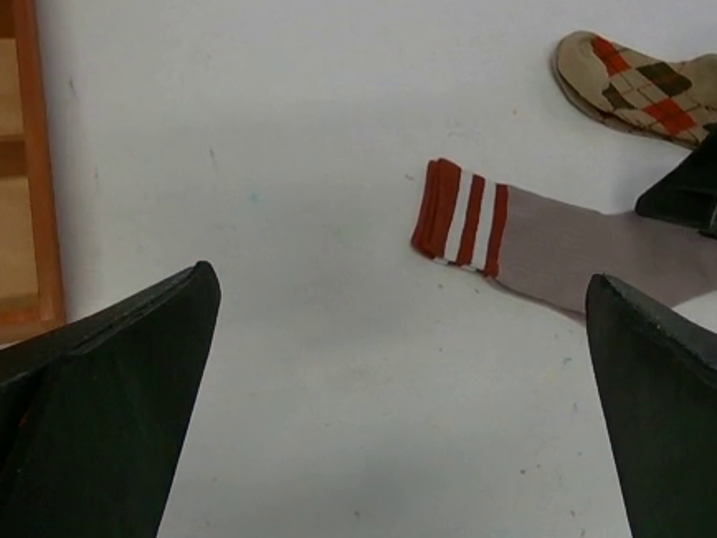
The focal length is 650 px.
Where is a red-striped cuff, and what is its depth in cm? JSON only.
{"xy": [458, 230], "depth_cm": 43.3}
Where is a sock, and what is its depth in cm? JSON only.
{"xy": [536, 245], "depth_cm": 45.3}
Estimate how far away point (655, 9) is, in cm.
58.4
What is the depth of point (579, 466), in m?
0.417
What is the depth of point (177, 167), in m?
0.376
